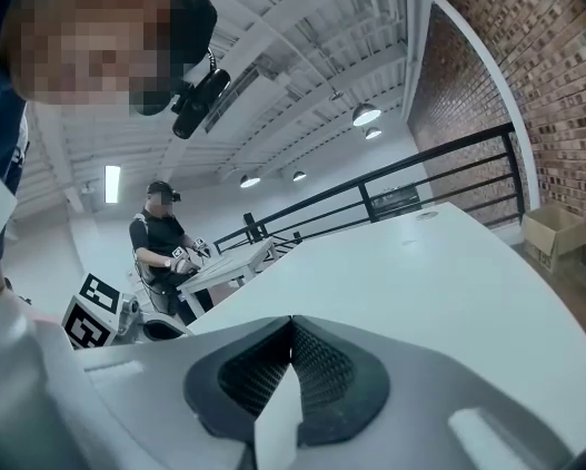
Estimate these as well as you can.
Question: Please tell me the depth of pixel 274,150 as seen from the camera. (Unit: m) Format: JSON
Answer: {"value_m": 5.001}

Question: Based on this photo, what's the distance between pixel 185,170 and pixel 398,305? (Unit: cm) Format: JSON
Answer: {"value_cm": 495.5}

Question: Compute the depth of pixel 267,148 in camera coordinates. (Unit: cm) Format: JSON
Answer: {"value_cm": 466.9}

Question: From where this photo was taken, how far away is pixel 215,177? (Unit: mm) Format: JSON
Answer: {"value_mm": 4705}

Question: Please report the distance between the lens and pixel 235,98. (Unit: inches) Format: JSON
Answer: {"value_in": 74.4}

